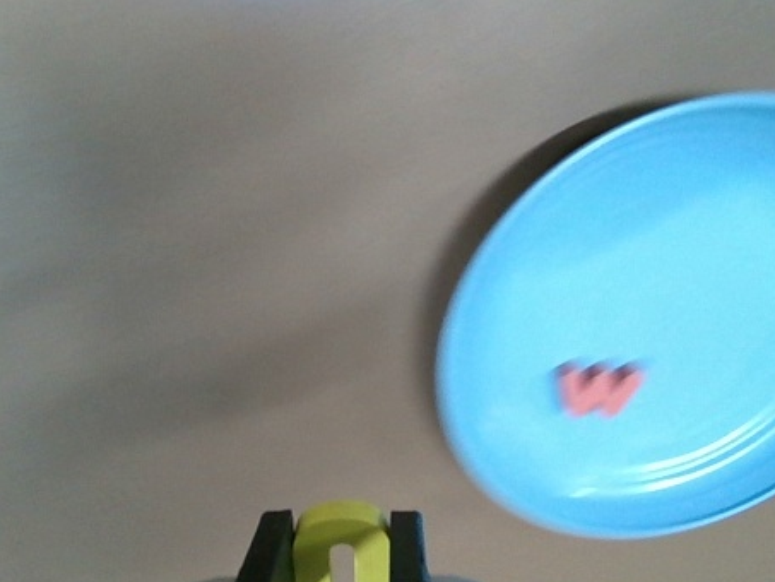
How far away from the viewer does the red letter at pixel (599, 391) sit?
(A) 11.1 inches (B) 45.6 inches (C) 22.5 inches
A
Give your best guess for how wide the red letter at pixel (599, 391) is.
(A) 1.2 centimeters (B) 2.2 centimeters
B
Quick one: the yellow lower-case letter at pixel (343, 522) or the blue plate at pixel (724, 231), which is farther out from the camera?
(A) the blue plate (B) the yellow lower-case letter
A
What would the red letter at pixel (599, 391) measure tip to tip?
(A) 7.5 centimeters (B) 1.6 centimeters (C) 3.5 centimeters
C
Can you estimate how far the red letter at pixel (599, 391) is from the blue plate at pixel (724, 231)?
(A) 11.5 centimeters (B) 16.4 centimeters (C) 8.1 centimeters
C
